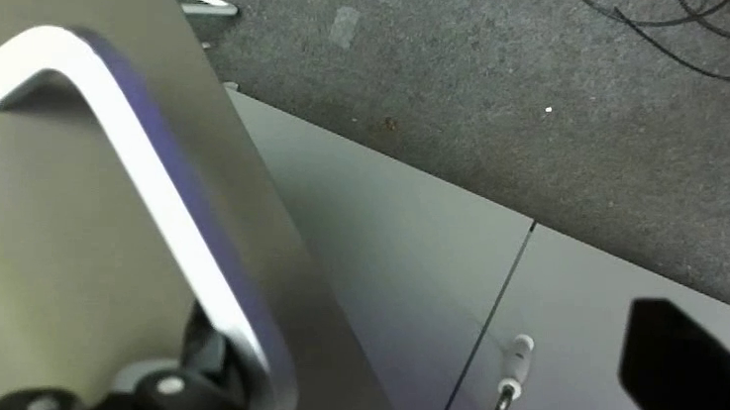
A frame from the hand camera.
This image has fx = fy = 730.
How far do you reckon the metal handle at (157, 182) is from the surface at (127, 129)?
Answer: 1.2 cm.
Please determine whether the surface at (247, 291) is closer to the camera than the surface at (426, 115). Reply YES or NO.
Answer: YES.
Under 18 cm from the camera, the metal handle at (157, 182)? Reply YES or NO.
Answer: YES.
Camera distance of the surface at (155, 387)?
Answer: 11.3 cm.
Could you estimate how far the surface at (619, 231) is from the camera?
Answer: 130.3 cm.
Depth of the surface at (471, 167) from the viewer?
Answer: 134.8 cm.
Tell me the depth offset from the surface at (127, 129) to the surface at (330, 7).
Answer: 123.5 cm.
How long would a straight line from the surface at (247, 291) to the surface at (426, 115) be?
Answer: 123.5 cm.
